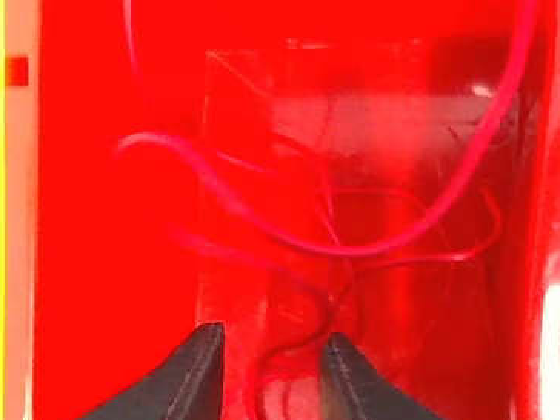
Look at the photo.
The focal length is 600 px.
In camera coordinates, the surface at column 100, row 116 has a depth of 15.0 cm.
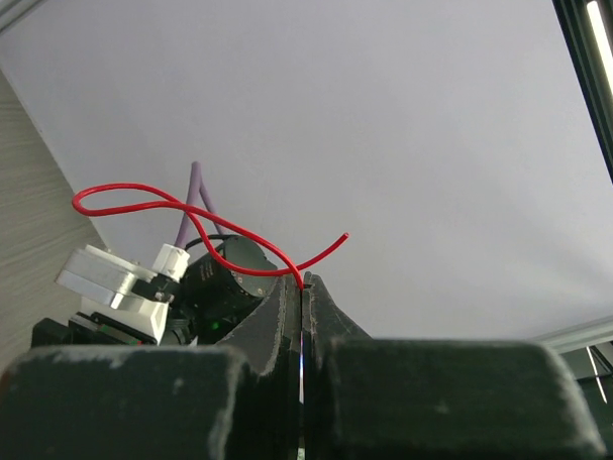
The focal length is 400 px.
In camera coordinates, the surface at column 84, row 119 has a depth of 81.1 cm.
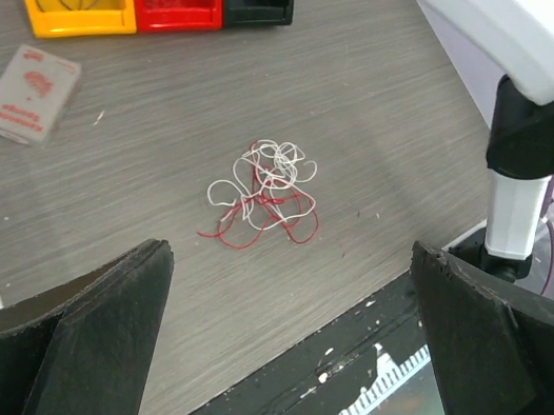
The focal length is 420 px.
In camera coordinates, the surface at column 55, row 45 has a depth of 54.1 cm.
